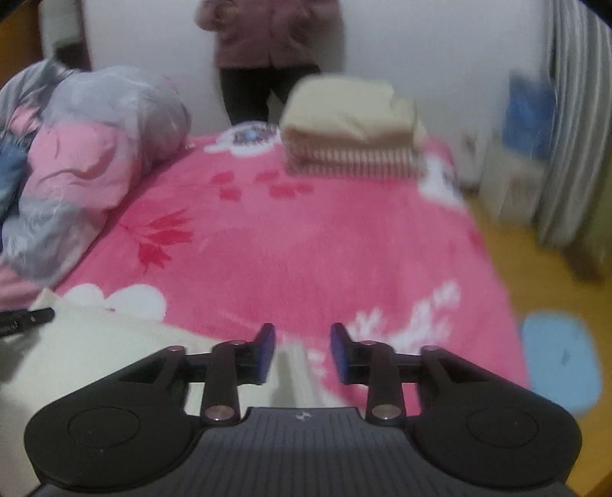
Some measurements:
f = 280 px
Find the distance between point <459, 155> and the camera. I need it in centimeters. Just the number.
121.8
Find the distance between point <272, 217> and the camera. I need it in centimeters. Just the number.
38.4
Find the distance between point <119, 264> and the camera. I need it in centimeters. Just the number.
32.8
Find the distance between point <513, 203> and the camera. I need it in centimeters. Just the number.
106.1
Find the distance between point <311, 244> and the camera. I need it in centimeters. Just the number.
33.4
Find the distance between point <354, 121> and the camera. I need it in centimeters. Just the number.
41.3
